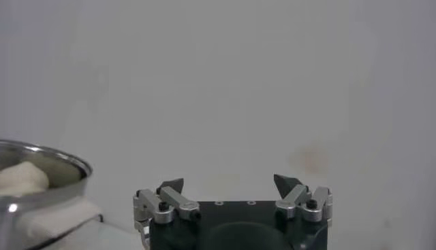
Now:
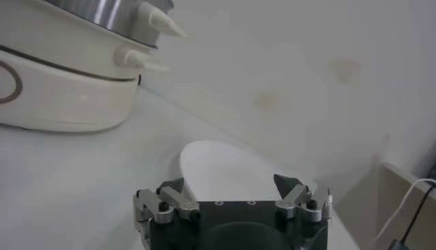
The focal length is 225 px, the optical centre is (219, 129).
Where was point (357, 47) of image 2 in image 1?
[315, 134]
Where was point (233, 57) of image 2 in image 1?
[193, 172]
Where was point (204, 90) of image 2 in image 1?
hidden
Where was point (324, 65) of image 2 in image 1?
[288, 159]
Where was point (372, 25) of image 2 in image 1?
[321, 111]
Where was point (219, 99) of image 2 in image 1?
hidden
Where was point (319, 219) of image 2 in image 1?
on the gripper
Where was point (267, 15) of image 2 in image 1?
[216, 124]
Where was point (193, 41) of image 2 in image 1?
[151, 164]
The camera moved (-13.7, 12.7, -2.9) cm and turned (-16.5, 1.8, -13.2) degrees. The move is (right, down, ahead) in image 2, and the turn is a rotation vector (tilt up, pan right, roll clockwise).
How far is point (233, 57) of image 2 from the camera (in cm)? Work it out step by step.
Same point in image 1: (193, 172)
Lens distortion: small
With the camera's turn undone = (193, 172) rotated by (16.5, -1.8, 13.2) degrees = (184, 99)
Disparity in x = 184 - 233 = -49 px
Pixels from centre = 184 - 219 = -35 px
Depth = (focal length * move right - pixels from centre * move ahead) / disparity = (225 * (-13.7) - (-35) * (-2.9)) / (-49) = (-3082.5 - 101.5) / (-49) = -3184 / (-49) = 65.0 cm
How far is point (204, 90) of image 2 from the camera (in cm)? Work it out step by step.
Same point in image 1: hidden, so can't triangulate
Depth: about 67.8 cm
